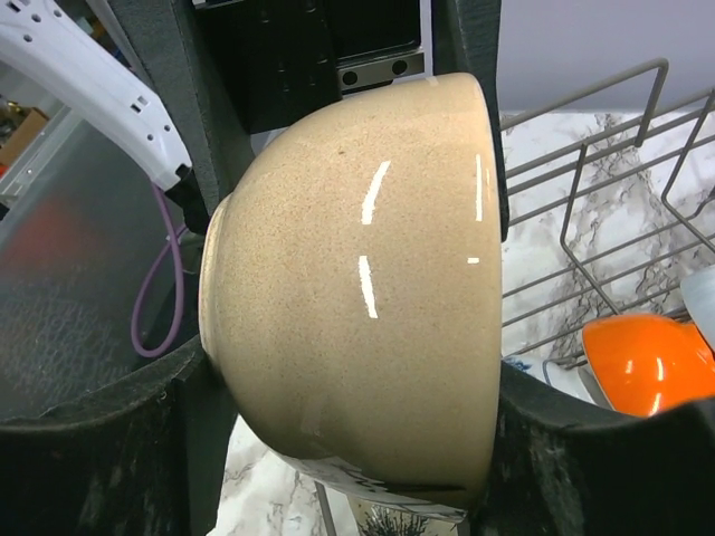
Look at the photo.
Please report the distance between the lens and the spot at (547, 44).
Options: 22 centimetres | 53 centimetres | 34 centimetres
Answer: 53 centimetres
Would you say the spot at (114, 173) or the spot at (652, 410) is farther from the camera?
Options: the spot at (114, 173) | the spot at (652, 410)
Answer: the spot at (114, 173)
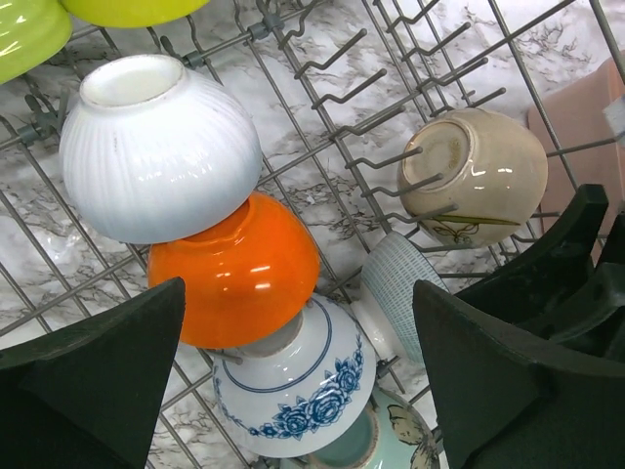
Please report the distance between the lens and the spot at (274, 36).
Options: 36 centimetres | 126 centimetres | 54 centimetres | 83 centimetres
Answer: 36 centimetres
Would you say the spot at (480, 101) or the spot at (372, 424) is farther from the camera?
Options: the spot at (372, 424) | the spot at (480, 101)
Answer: the spot at (480, 101)
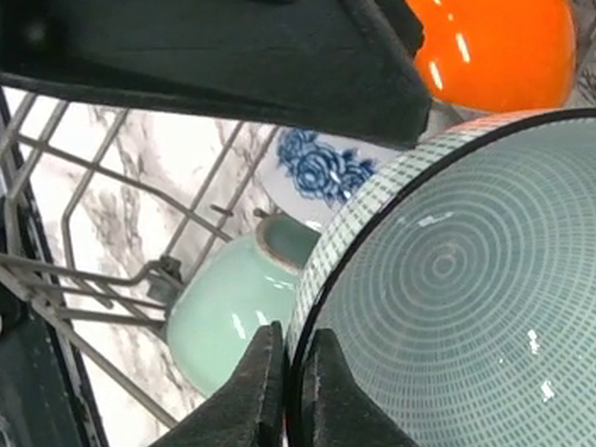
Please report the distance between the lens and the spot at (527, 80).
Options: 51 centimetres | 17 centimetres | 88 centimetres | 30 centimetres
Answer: 30 centimetres
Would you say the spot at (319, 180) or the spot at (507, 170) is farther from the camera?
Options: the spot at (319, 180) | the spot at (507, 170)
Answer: the spot at (319, 180)
